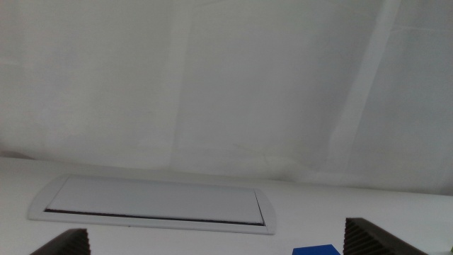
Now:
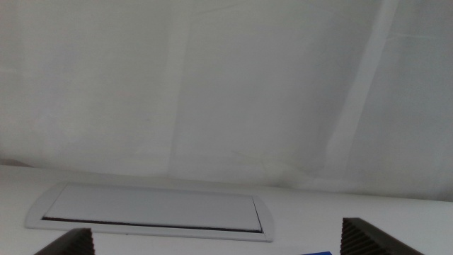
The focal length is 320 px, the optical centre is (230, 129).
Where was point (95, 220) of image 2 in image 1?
[97, 212]
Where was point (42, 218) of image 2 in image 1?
[44, 210]
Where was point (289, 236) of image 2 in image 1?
[291, 229]
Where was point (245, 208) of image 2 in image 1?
[248, 201]
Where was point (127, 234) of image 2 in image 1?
[129, 226]
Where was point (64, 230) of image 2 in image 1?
[65, 223]
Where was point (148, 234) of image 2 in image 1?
[150, 226]
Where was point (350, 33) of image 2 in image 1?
[354, 25]
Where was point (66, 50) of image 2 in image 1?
[68, 42]
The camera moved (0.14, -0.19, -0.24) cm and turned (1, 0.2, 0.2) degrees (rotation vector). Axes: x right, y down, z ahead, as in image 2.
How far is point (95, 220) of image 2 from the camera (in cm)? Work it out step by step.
Match in image 1: (97, 212)
Lens distortion: small
Corrected for the turn = (97, 212) rotated by (-1, -0.2, -0.2) degrees = (95, 219)
Shift in y = 219 − 220 = -1 px, too small to triangulate
Depth ≈ 42.2 cm
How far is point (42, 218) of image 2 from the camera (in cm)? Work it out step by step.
Match in image 1: (44, 210)
Lens distortion: small
Corrected for the turn = (44, 210) rotated by (-1, -0.2, -0.2) degrees = (42, 217)
Shift in y = 217 − 218 = -1 px, too small to triangulate
Depth ≈ 41.2 cm
